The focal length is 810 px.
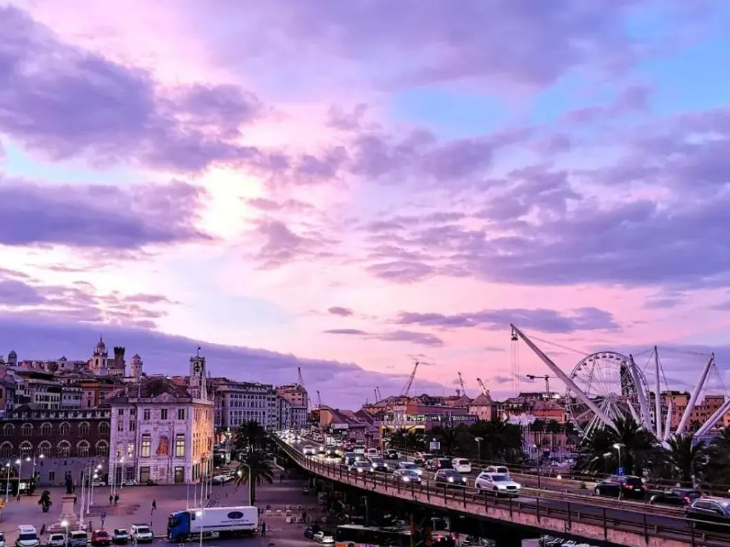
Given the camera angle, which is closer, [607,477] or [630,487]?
[630,487]

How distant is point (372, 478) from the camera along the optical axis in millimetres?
67710

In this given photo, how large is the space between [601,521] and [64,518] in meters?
52.4

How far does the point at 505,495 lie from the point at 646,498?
8801 mm

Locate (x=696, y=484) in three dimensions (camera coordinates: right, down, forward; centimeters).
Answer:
(2401, 1528, 5740)

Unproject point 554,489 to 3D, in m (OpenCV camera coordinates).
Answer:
(13.99, 16.01, 58.82)

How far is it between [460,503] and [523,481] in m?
19.1

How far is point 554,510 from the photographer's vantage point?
131 ft

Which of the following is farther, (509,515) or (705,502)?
(509,515)

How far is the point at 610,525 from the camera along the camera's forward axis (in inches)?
1423

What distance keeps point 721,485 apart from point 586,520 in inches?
797

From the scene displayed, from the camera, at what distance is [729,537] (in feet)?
101

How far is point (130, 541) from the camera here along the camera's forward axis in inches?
2808

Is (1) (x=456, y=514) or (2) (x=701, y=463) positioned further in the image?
(2) (x=701, y=463)

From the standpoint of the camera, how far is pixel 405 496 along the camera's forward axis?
188 ft

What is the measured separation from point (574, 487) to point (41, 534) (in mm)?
47491

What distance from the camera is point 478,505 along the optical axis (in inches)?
1858

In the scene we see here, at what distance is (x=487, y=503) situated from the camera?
45805mm

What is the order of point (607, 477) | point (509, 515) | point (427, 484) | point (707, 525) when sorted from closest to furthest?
point (707, 525) → point (509, 515) → point (427, 484) → point (607, 477)

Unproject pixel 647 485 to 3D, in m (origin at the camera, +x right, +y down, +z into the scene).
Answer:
(22.33, 16.81, 62.80)

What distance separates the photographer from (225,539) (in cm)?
7373

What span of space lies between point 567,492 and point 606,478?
15847mm

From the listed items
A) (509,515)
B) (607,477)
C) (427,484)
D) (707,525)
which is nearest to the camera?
(707,525)
